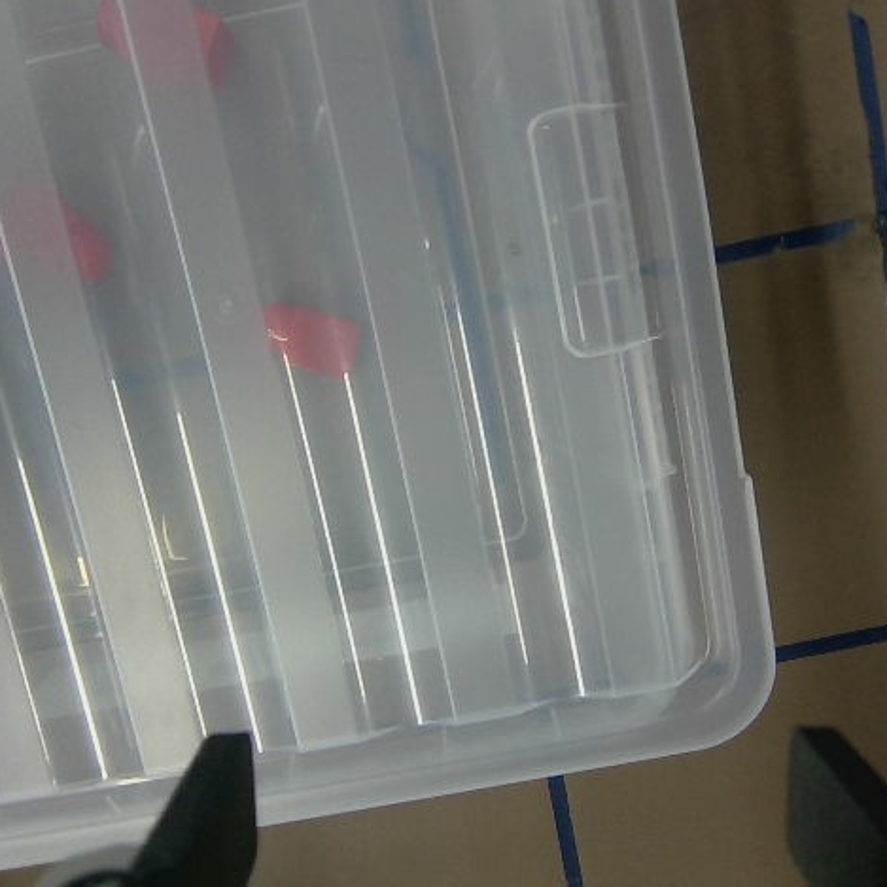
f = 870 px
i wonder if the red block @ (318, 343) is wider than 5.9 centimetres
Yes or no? no
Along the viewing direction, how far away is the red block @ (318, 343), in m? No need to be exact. 0.43 metres
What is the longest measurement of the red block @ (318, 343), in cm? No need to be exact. 4 centimetres
